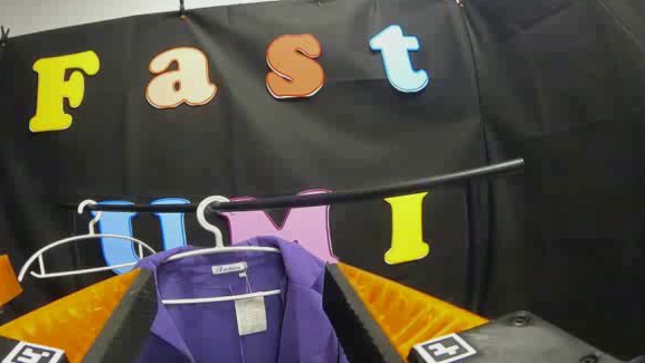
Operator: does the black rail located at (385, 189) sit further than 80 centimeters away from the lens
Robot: No
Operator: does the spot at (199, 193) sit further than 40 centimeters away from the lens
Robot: Yes
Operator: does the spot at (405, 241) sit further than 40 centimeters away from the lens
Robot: Yes
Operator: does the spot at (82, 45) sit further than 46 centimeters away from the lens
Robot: Yes
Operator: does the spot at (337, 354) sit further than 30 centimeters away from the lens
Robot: Yes
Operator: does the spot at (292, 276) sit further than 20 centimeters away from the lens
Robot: Yes
